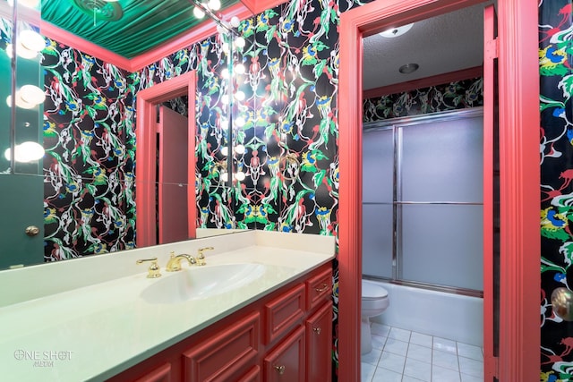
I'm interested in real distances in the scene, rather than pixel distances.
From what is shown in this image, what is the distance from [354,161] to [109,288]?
115 centimetres

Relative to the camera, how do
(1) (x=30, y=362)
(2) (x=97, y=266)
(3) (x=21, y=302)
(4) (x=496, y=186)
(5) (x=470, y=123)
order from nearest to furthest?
1. (1) (x=30, y=362)
2. (3) (x=21, y=302)
3. (2) (x=97, y=266)
4. (4) (x=496, y=186)
5. (5) (x=470, y=123)

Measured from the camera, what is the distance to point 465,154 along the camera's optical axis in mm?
2338

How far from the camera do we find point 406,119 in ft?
8.38

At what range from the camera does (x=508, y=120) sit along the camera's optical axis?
38.6 inches

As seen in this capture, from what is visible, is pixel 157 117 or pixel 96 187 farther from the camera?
pixel 157 117

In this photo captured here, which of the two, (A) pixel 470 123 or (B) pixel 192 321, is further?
(A) pixel 470 123

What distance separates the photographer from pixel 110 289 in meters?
0.78

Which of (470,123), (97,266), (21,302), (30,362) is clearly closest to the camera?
(30,362)

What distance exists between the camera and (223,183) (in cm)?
149

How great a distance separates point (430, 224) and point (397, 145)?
90cm

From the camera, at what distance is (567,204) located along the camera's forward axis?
909 mm

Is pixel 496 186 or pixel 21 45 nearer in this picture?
pixel 21 45

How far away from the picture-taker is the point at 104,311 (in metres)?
0.62

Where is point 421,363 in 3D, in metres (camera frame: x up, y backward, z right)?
(-1.21, -1.68, 0.95)

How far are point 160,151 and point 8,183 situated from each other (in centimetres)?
51

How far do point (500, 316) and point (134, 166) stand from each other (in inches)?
66.1

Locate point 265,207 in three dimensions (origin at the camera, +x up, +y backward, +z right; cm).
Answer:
(-11, -150, -13)

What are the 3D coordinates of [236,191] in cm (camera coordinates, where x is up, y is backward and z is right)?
(0, -156, -32)

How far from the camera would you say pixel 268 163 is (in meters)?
1.50

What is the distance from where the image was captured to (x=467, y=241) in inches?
90.8

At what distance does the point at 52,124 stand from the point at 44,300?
21.3 inches

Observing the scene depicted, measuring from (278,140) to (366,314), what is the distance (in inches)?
58.9
